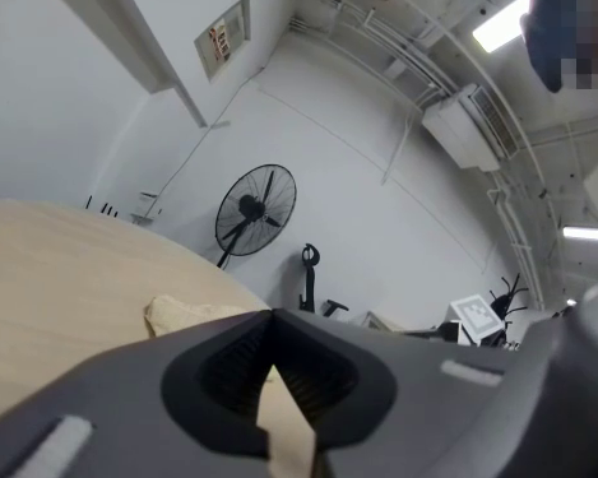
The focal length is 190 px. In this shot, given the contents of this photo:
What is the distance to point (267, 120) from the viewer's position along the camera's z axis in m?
1.572

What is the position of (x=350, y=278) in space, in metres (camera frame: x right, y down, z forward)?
(0.532, 0.412, 2.010)

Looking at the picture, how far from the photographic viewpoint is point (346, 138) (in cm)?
177.5

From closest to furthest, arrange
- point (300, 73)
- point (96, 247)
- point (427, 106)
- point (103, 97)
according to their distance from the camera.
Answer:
point (96, 247) < point (103, 97) < point (300, 73) < point (427, 106)

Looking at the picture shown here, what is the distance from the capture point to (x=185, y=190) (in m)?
1.479

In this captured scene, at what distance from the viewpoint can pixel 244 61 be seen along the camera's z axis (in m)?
1.173

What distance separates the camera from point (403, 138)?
6.185 ft

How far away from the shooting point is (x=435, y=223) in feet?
7.143

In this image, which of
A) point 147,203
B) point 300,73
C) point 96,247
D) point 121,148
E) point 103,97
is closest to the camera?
point 96,247

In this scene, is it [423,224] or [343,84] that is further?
[423,224]

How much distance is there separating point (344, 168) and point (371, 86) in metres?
1.066

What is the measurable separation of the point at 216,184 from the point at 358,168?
1.397 meters

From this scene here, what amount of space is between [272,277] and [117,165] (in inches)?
61.08

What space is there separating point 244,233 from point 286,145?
0.908 meters

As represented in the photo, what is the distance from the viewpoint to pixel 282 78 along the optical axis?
5.032 feet

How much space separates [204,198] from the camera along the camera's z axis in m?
1.543

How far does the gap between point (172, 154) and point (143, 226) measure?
716 millimetres

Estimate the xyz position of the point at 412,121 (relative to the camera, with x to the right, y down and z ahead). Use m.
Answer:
(1.372, -1.307, 1.886)

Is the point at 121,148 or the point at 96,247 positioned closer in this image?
the point at 96,247

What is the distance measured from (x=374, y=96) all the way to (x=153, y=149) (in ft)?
7.316

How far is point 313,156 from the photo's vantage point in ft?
5.666

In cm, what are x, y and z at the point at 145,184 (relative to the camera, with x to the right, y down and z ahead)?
(-113.1, -39.4, 111.1)

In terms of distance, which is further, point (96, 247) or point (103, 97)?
point (103, 97)
